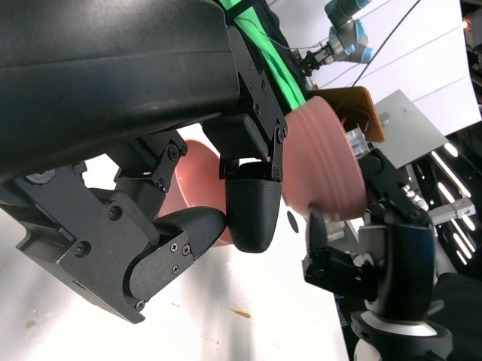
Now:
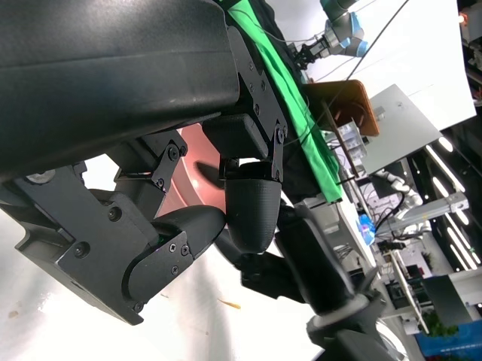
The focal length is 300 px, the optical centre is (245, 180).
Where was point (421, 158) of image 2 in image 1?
[426, 163]
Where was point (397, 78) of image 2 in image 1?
[401, 83]
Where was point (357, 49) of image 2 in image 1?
[361, 55]
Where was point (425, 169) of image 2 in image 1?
[430, 175]
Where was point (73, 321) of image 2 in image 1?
[87, 331]
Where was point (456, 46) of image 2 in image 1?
[460, 51]
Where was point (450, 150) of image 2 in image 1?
[455, 155]
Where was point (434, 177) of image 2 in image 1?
[439, 183]
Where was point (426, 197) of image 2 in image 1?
[432, 203]
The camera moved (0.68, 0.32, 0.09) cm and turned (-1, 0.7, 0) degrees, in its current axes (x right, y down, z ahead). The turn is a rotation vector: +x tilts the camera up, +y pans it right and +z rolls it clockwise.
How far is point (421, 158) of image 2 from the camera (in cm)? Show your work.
In image 1: (426, 163)
Lens distortion: small
Without the rotation = (426, 163) rotated by (1, -0.7, 0) degrees = (421, 158)
Disparity in x = 421 - 421 = 0 px, too small to triangulate
Estimated depth ~ 457.2 cm
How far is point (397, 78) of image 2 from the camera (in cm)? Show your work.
In image 1: (401, 83)
Lens distortion: small
Without the rotation = (401, 83) rotated by (1, -0.7, 0) degrees = (397, 78)
Disparity in x = 397 - 397 = 0 px, too small to triangulate
Estimated depth ~ 212.1 cm
